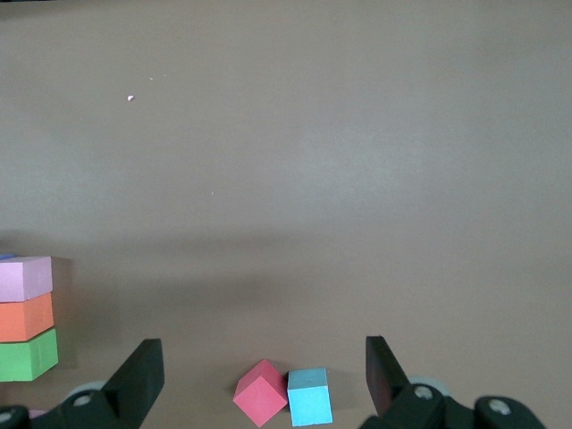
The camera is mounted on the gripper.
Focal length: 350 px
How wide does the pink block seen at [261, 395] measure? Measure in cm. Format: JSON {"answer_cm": 7.7}
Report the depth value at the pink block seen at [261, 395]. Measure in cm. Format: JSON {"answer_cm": 51.8}
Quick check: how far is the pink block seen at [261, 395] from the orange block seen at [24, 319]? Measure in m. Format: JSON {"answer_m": 0.376}
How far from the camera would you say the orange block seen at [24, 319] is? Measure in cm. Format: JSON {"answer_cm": 51.8}
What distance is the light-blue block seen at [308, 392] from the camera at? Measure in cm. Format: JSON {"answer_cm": 51.9}
